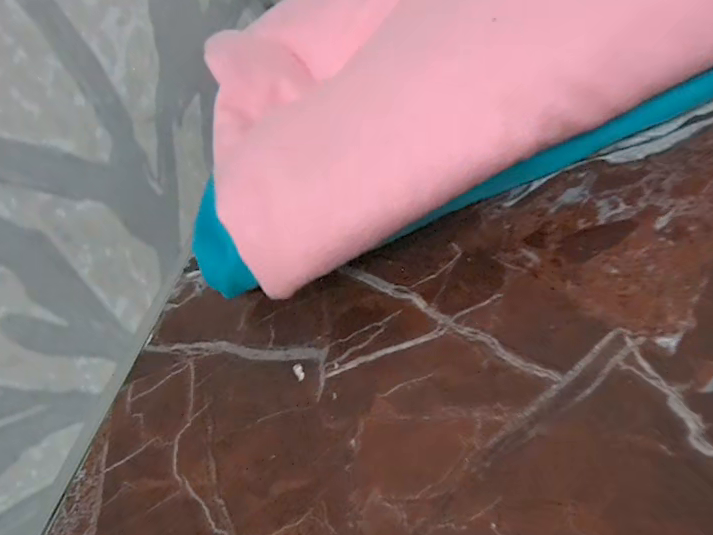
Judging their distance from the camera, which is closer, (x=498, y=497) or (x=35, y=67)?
(x=498, y=497)

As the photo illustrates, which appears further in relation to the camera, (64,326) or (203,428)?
(64,326)

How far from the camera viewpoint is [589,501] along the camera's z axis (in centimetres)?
17.7

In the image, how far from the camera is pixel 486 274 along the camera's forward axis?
254 mm

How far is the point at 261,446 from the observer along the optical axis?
25.2cm

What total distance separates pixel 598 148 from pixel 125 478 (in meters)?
0.223

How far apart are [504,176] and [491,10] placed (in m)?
0.053

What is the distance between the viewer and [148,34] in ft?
1.521

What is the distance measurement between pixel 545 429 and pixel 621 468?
0.088ft

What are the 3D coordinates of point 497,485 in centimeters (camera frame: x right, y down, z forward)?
(4.3, 6.2, 19.4)

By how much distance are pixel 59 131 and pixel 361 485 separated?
11.16 inches

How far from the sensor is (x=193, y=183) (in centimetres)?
48.2

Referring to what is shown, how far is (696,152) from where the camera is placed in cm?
24.4

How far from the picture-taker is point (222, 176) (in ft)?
0.894

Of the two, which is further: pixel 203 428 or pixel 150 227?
pixel 150 227

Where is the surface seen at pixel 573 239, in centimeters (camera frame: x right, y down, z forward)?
(8.0, -0.8, 24.5)

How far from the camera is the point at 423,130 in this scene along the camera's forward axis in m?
0.245
